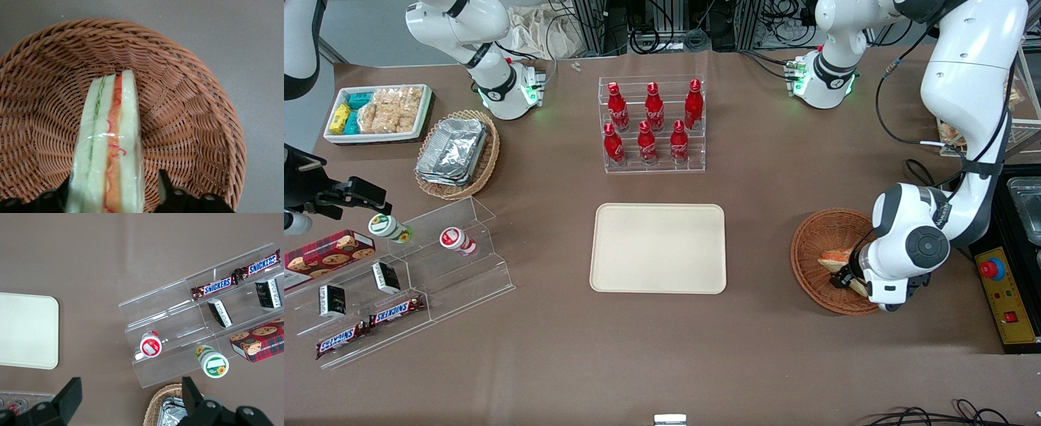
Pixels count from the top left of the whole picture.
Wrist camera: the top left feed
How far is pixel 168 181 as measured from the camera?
12.2 cm

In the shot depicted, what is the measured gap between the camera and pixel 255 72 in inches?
7.71

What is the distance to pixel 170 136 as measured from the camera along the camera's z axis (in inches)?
8.14

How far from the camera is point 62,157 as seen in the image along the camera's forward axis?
0.758 ft

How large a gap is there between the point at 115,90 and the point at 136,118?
0.034 metres

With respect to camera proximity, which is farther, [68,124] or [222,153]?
[68,124]

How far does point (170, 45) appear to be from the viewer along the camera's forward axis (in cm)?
14.7

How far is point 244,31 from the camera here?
0.616 ft

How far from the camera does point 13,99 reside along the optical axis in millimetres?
196

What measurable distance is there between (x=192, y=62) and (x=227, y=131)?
70 millimetres

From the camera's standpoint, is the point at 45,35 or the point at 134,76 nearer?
the point at 45,35

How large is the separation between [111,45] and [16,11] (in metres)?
0.145

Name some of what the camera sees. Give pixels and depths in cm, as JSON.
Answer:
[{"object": "basket", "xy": [195, 115], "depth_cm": 19.3}, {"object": "sandwich", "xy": [111, 146], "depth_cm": 13.3}]

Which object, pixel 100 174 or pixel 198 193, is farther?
pixel 198 193

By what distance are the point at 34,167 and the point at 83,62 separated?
0.165 meters

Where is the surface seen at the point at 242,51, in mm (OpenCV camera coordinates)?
(111, -65, 192)

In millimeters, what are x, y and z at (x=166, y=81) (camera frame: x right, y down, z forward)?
(26, -29, 189)

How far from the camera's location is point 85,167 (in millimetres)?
126
